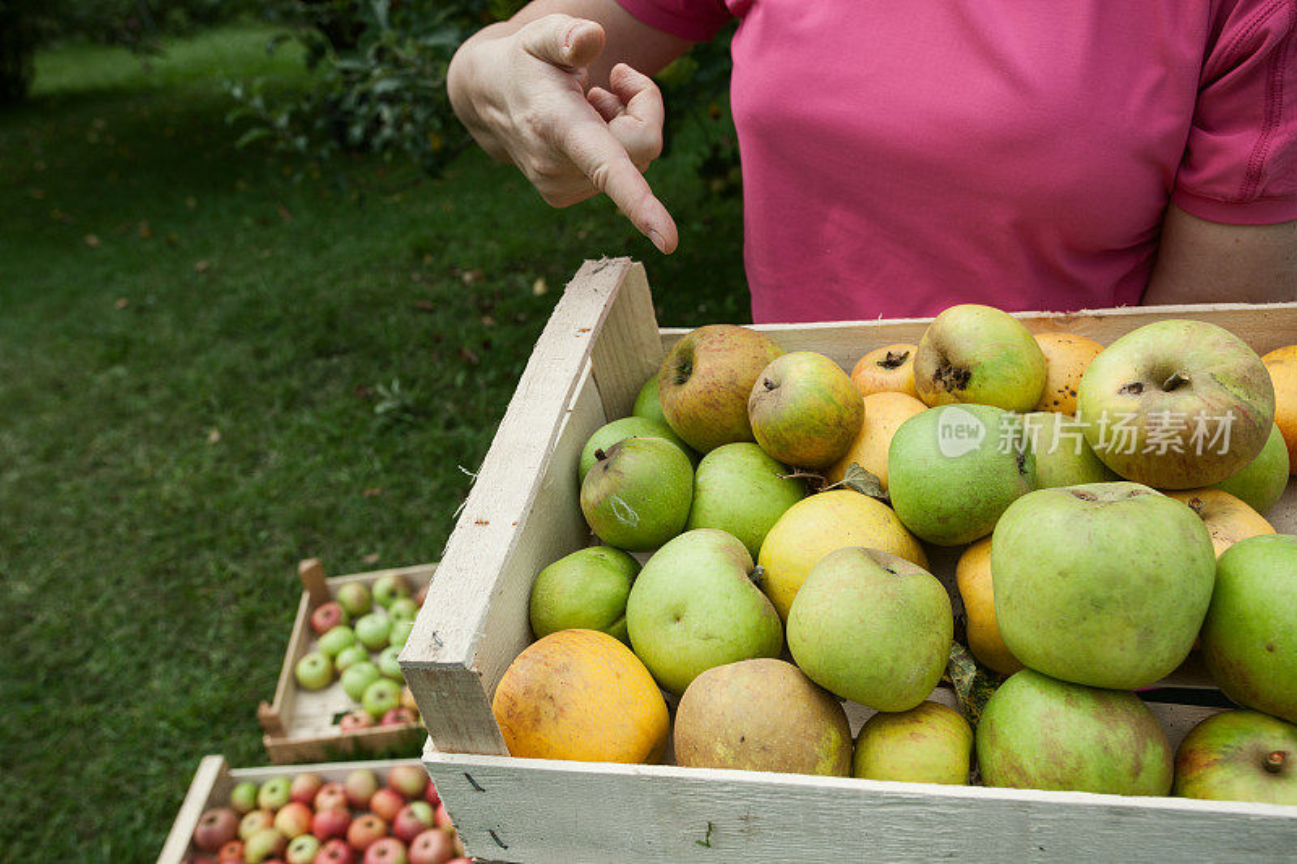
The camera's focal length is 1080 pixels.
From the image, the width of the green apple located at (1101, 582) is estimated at 9 centimeters.
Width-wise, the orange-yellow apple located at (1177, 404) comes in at 9 centimeters.
